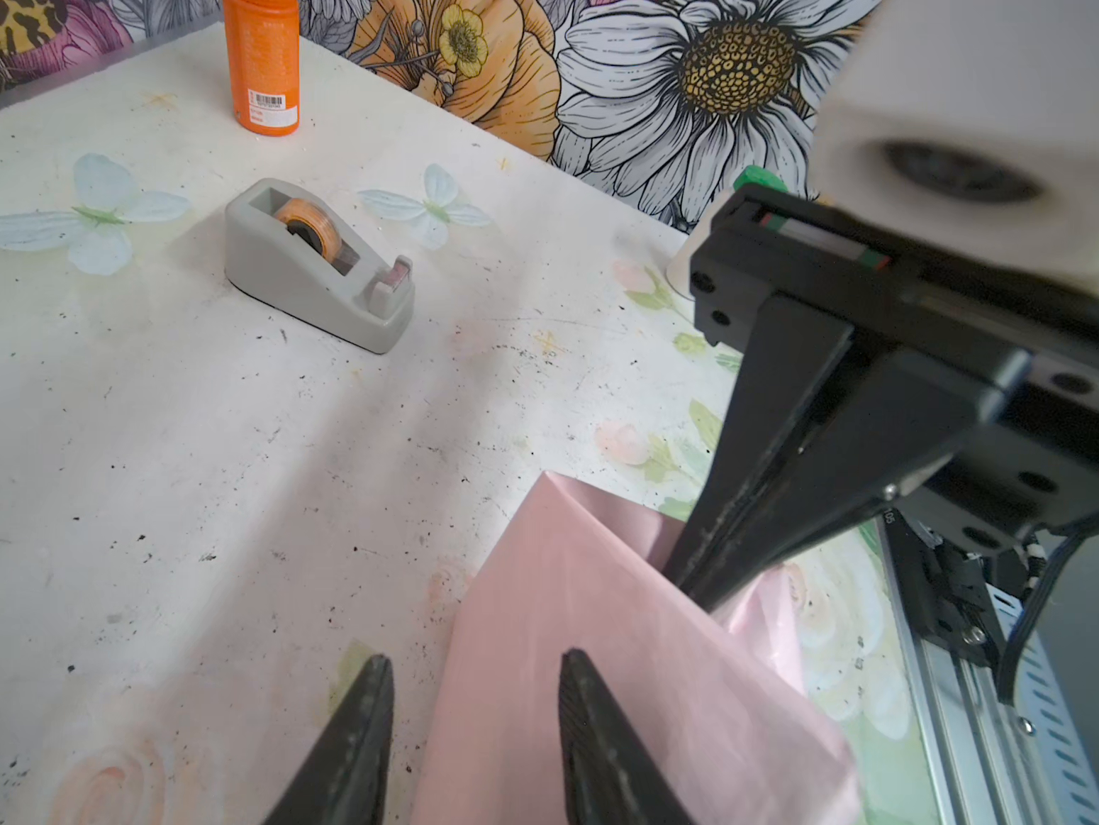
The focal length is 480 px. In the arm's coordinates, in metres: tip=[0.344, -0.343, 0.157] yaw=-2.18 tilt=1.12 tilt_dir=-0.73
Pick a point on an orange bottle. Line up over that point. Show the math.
Orange bottle: at (261, 66)
Spot straight below the gripper: (391, 745)
Error right in the picture ≈ -0.148 m
Error up in the picture ≈ 0.405 m
Picture right, in the arm's axes = (cos(yaw), sin(yaw)) = (cos(-2.18), sin(-2.18)) = (-0.572, -0.820)
Picture up, in the arm's axes = (-sin(yaw), cos(yaw)) = (0.820, -0.572)
Move = error right * picture right + error up * picture up = -0.148 * (-0.572, -0.820) + 0.405 * (0.820, -0.572) = (0.417, -0.110) m
New position = tip + move = (0.344, -0.343) + (0.417, -0.110) = (0.761, -0.453) m
Distance to move = sqrt(0.417^2 + (-0.110)^2) = 0.431 m
Lined up before moving (within 0.02 m)? 0.431 >= 0.02, so no
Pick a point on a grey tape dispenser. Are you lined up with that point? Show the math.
Grey tape dispenser: at (316, 264)
Spot straight below the gripper: (391, 745)
Error right in the picture ≈ -0.073 m
Error up in the picture ≈ 0.225 m
Picture right, in the arm's axes = (cos(yaw), sin(yaw)) = (cos(-2.18), sin(-2.18)) = (-0.572, -0.820)
Picture up, in the arm's axes = (-sin(yaw), cos(yaw)) = (0.820, -0.572)
Move = error right * picture right + error up * picture up = -0.073 * (-0.572, -0.820) + 0.225 * (0.820, -0.572) = (0.226, -0.069) m
New position = tip + move = (0.344, -0.343) + (0.226, -0.069) = (0.570, -0.412) m
Distance to move = sqrt(0.226^2 + (-0.069)^2) = 0.236 m
Lined up (within 0.02 m)? 0.236 >= 0.02, so no
